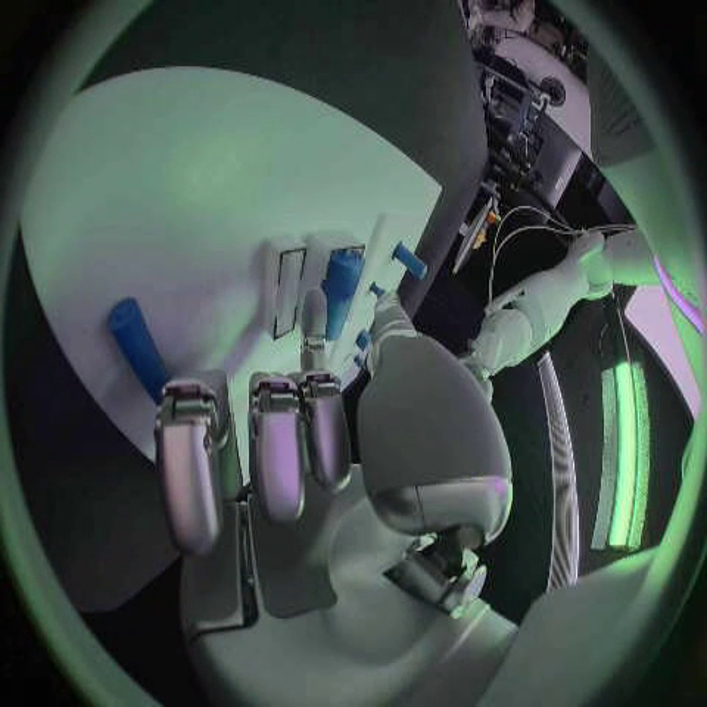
What distance separates the spot at 361,307 from the camera? Approx. 248 millimetres
Length of the straight line joining the spot at 252,321 and the spot at 237,382? Approx. 47 millimetres
How far off is the spot at 252,321 from whoever took this picture? Approx. 123 millimetres
If I'm looking through this camera, how far away is the spot at 345,211? Approx. 130 millimetres
Calculate the distance from the spot at 360,285 to the spot at 345,211. Approx. 80 millimetres
